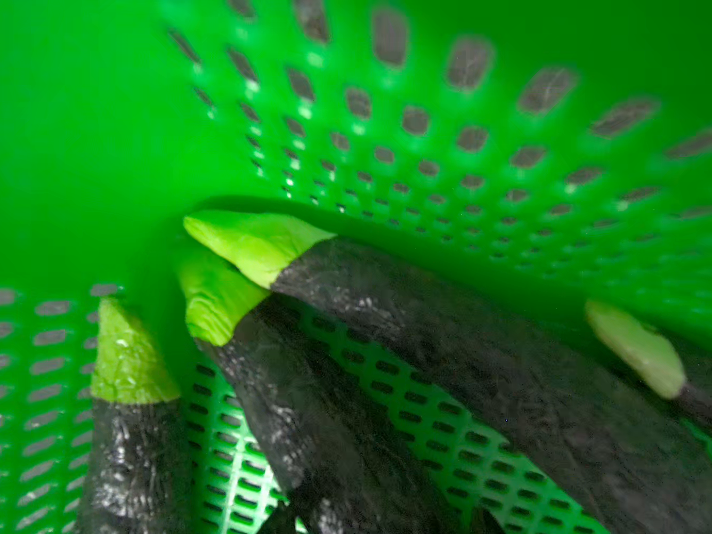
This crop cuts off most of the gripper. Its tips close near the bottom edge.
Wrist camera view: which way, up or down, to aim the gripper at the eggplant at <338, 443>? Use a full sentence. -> Judging by the wrist camera, the tool tip reaches alignment with the eggplant at <338, 443> by moving up.
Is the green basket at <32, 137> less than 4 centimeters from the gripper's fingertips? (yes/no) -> No.
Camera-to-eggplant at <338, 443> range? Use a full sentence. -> Measured from the camera, the eggplant at <338, 443> is 8.8 centimeters away.
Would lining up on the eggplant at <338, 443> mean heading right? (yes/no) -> No.
